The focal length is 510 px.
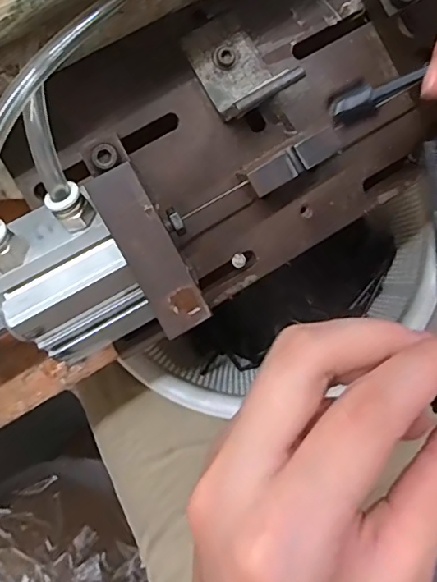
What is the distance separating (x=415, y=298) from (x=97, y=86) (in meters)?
0.363

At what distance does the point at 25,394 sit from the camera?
0.302 m

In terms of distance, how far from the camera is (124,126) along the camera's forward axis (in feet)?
0.828

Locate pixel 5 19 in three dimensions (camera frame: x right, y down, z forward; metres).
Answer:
(-0.075, -0.096, 0.162)

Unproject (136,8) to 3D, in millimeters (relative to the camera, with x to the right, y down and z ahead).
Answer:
(-45, -155, 250)

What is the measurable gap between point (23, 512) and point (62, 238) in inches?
19.24

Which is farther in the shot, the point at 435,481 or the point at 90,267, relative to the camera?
the point at 90,267

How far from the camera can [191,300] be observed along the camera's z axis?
20.8cm

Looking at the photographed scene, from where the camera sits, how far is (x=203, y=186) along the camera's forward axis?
10.42 inches

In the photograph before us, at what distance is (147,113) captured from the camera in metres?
0.253

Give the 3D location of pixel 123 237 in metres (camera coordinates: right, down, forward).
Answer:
(-0.037, -0.023, 0.197)

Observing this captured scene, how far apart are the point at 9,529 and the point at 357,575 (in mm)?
517

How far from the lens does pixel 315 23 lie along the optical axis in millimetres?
251

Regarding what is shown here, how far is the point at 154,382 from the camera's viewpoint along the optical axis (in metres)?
0.474

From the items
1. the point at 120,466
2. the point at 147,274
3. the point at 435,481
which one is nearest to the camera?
the point at 435,481

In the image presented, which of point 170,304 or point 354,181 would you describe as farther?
point 354,181

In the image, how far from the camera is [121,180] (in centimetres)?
19.1

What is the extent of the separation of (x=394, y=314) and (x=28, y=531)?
42.9cm

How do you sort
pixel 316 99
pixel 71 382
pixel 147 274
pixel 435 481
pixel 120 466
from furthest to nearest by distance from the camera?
1. pixel 120 466
2. pixel 71 382
3. pixel 316 99
4. pixel 147 274
5. pixel 435 481

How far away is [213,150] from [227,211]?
0.111ft

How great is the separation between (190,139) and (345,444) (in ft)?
0.567

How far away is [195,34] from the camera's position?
0.239 m
